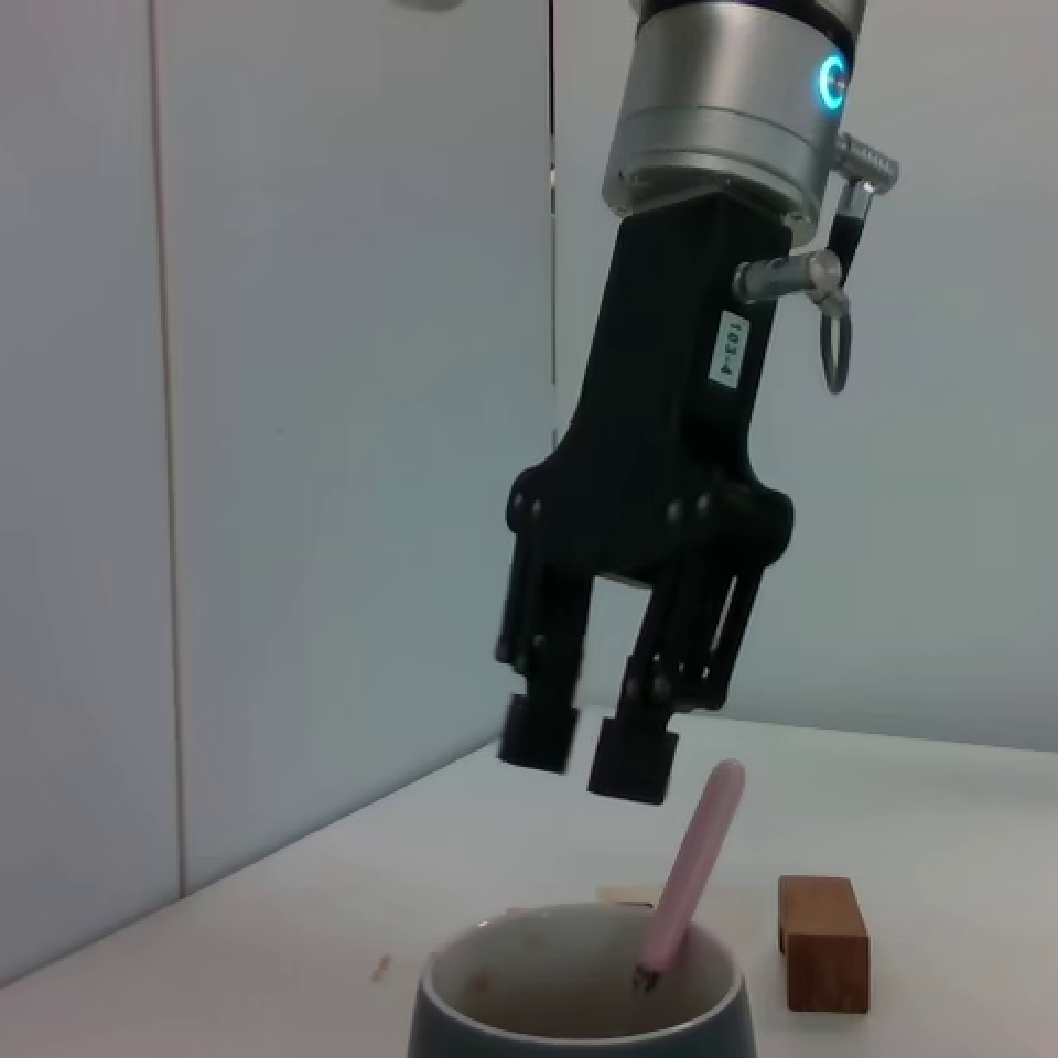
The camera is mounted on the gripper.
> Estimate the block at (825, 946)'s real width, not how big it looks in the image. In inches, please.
1.2 in
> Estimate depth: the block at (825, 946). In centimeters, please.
49.1 cm
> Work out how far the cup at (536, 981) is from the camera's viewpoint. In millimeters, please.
360 mm
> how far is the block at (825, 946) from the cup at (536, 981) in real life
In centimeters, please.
16.8 cm
